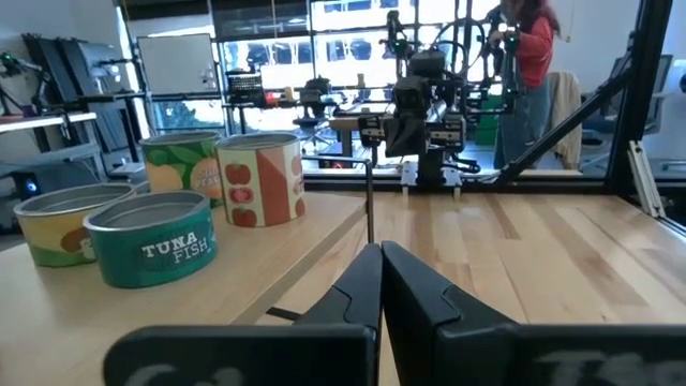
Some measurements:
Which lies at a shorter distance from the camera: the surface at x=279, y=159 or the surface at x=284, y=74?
surface at x=279, y=159
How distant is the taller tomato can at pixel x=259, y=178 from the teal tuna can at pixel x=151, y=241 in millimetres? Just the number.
82
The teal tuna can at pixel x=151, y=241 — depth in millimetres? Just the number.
173
